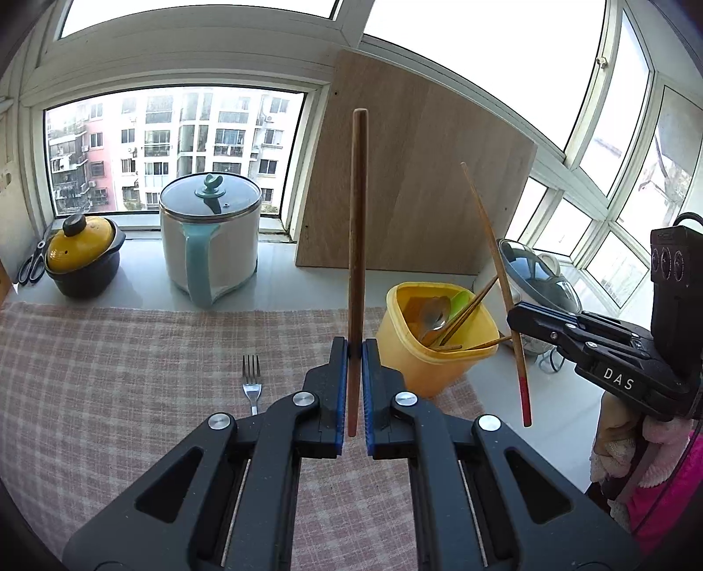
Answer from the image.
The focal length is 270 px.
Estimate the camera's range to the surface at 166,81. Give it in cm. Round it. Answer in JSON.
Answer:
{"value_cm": 29}
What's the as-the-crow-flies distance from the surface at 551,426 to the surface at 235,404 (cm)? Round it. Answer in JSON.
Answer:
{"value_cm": 56}
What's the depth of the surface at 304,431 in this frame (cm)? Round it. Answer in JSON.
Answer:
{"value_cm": 7}
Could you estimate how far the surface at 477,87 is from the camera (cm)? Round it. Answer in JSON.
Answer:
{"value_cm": 48}
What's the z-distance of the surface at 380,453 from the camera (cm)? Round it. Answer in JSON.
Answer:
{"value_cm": 7}
